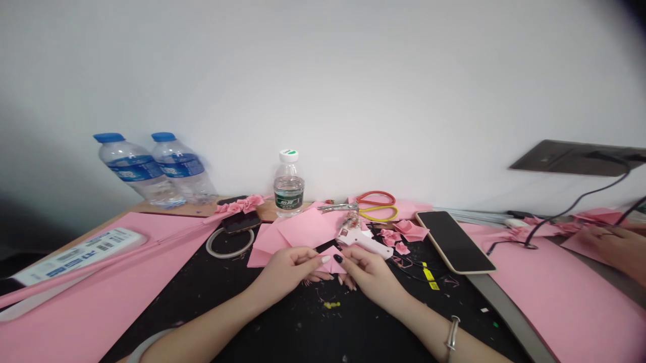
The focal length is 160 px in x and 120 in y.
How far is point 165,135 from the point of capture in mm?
293

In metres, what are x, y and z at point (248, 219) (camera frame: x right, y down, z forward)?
(-0.178, 0.120, 0.383)

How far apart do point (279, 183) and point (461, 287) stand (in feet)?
1.367

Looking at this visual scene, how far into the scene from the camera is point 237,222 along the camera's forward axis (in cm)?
39.1

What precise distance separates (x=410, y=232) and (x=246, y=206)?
382 millimetres

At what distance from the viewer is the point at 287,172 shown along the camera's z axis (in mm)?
296

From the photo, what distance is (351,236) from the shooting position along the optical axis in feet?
1.092

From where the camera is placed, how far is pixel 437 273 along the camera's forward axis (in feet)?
0.987

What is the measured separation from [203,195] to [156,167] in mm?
155

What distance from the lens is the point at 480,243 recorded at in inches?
13.94

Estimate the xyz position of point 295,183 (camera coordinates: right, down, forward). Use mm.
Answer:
(-56, 4, 322)

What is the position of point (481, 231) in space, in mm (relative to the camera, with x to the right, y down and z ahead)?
(386, 160, 388)

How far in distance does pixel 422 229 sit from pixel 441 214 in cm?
8.4

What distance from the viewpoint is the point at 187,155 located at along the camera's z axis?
1.078 ft

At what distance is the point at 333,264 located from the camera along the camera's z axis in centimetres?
25.2

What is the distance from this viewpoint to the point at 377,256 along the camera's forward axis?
243mm
